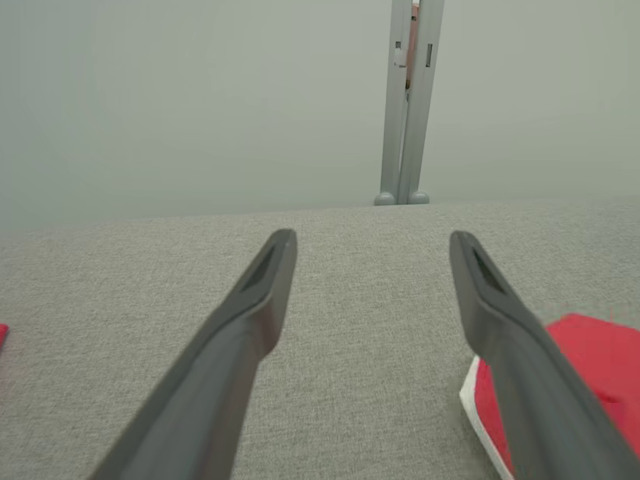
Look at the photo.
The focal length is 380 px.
Question: Can you tell how far point (363, 65) is from the camera? Round it.
Answer: Around 58 cm.

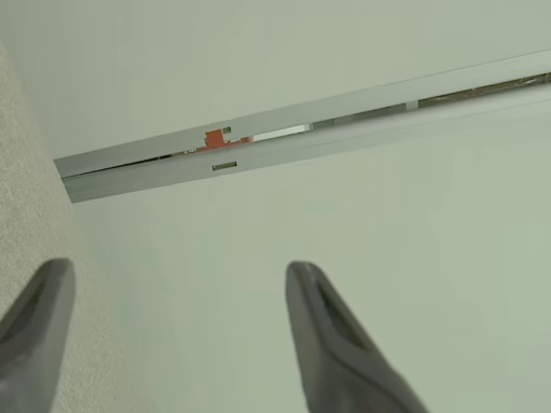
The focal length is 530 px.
Question: Can you tell how far point (150, 310) is from the camera? Round it.
Answer: Around 87 cm.

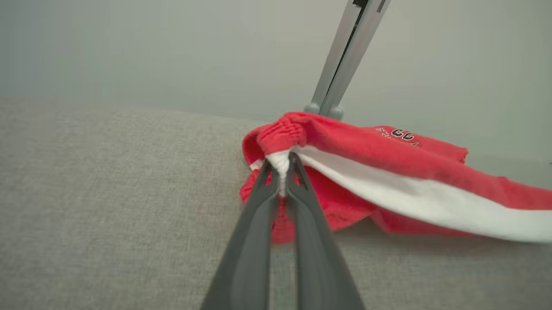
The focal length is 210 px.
Question: Can you tell how far point (55, 150) is from the camera? Round it.
Answer: Around 16 cm.

